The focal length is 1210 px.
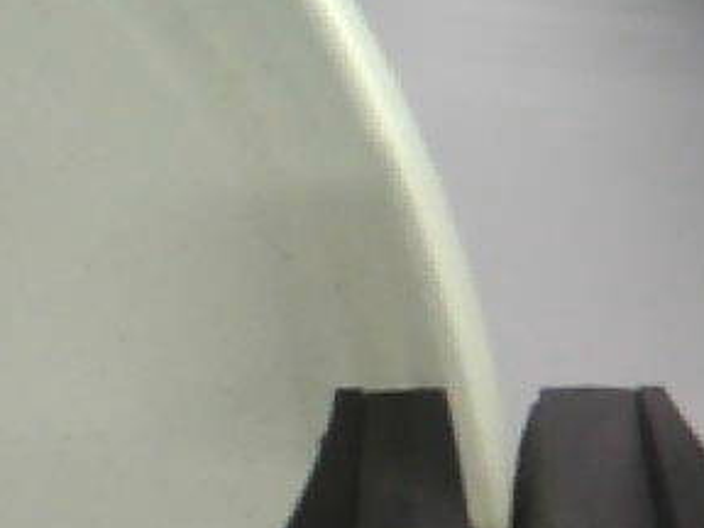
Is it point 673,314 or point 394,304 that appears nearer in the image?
point 394,304

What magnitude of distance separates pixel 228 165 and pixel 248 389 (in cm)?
2.7

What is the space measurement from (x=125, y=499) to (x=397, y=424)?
2.58 inches

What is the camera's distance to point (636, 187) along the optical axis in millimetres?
2209

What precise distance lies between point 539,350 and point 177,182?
172.5 centimetres

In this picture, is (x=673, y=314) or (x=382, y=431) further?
(x=673, y=314)

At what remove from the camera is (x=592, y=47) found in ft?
9.13

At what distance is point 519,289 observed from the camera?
1925mm

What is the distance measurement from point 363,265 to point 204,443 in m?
0.04

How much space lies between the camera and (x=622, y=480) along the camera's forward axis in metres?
0.10

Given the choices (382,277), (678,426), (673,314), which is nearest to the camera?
(678,426)

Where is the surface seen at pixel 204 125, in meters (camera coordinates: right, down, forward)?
(-0.016, -0.015, 0.137)

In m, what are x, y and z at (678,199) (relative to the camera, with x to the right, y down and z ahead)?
(0.598, -0.116, 2.177)

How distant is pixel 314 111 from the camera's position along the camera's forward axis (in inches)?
4.72

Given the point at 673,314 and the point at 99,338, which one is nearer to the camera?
the point at 99,338

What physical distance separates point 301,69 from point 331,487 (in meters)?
0.04

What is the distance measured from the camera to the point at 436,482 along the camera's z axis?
0.314 ft

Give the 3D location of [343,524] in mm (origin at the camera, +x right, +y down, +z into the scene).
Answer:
(0, 19, 92)

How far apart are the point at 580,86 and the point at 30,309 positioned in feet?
8.29

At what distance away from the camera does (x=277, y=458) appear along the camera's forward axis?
14.5 cm

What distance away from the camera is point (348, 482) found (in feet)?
0.32

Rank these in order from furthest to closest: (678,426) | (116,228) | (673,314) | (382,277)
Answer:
(673,314), (116,228), (382,277), (678,426)

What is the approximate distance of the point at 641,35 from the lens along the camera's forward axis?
285.0 cm
